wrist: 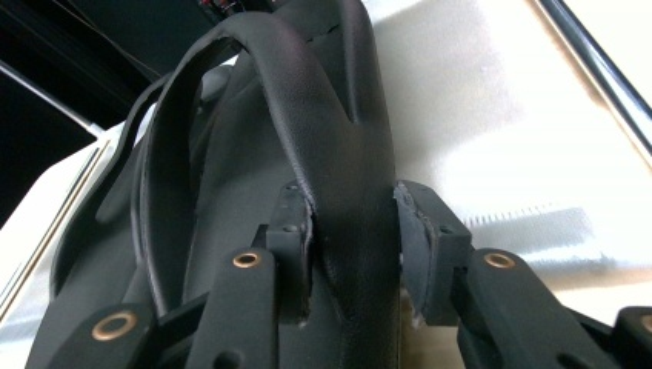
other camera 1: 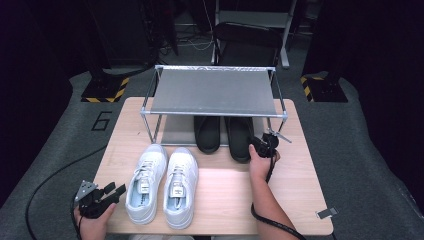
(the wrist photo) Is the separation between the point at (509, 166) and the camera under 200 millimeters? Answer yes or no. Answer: yes
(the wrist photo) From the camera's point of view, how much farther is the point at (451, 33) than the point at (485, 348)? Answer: 141 millimeters
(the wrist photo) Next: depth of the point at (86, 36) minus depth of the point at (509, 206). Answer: 1186 millimeters
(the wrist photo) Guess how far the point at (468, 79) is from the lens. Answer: 177 millimeters
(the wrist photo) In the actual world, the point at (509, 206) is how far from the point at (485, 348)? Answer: 79 millimeters
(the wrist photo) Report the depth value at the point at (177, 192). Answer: 190 millimeters
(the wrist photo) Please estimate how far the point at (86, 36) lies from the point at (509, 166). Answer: 1665 millimeters
